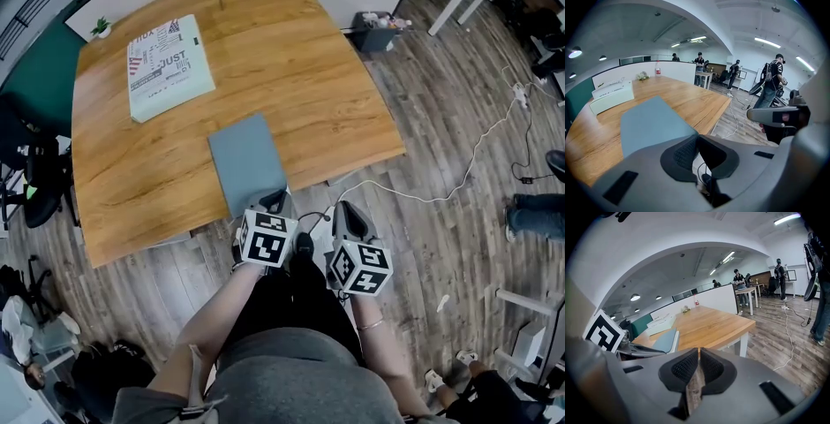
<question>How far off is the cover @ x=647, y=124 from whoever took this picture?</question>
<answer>0.12 metres</answer>
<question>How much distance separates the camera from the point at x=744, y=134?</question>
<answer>0.97 metres</answer>
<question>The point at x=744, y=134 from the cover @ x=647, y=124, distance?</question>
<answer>1.44 metres</answer>
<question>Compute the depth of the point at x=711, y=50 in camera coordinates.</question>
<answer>3.75 metres</answer>
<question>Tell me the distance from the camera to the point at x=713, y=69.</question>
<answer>4.29 metres</answer>
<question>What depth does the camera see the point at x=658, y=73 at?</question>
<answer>0.74 metres</answer>
